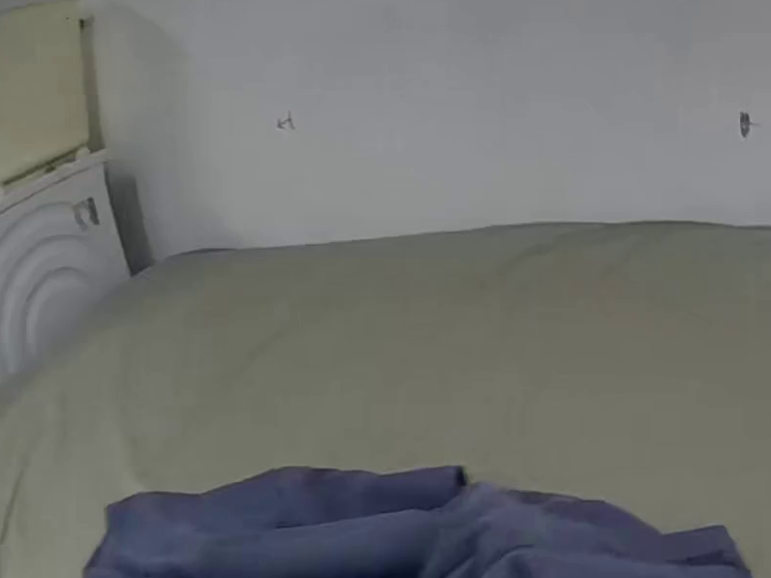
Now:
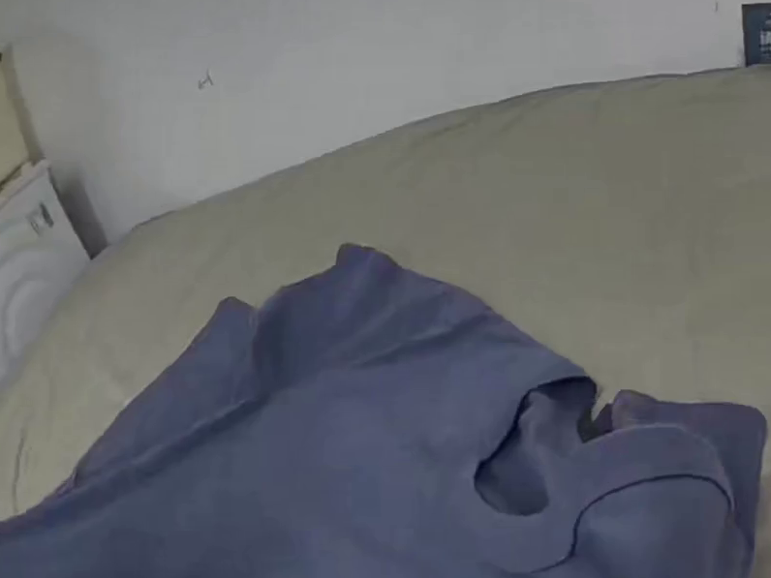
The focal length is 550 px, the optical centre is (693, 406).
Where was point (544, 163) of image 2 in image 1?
[674, 326]
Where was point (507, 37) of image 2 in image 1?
[616, 153]
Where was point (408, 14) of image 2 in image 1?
[516, 104]
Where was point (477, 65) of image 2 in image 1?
[579, 176]
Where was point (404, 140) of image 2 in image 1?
[495, 245]
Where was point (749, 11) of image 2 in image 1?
out of view
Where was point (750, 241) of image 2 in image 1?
out of view
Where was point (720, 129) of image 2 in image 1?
out of view
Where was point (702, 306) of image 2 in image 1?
out of view
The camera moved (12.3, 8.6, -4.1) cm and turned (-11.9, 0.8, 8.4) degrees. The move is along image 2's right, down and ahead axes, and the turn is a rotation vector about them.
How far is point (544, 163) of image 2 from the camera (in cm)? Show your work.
In image 1: (674, 326)
Lens distortion: too large to triangulate
Depth ≈ 58.0 cm
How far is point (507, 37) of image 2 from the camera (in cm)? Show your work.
In image 1: (616, 153)
Lens distortion: too large to triangulate
Depth ≈ 86.0 cm
